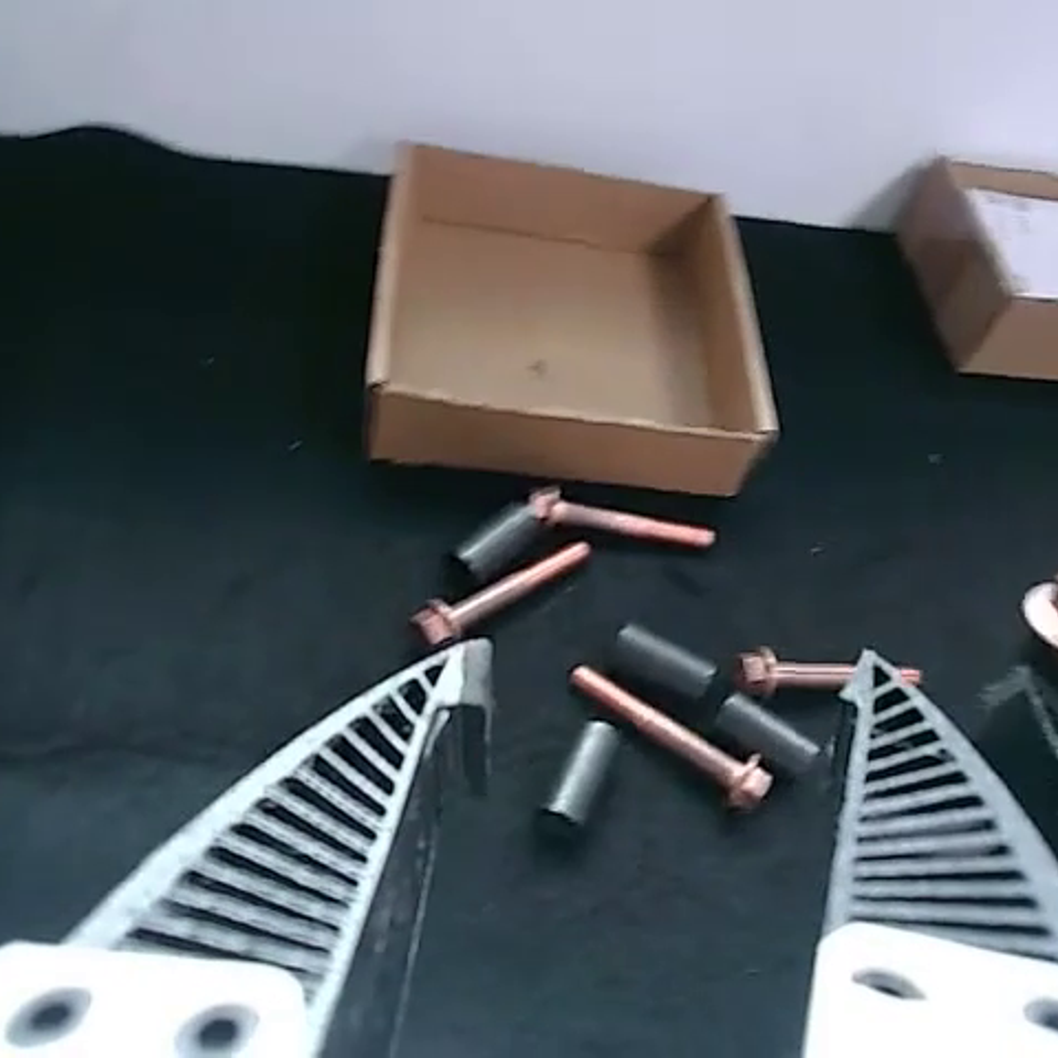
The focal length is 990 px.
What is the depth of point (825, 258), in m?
0.527
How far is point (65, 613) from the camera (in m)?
0.318
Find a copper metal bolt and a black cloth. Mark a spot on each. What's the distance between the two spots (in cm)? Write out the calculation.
Copper metal bolt: pixel (552, 508), depth: about 36.8 cm
Black cloth: pixel (150, 560), depth: about 33.6 cm
Gap across the image: about 13.5 cm
Depth gap = 36.8 - 33.6 = 3.2 cm
Distance = sqrt(gap across the image^2 + depth gap^2) = sqrt(13.5^2 + 3.2^2) = 13.9 cm
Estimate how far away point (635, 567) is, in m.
0.377
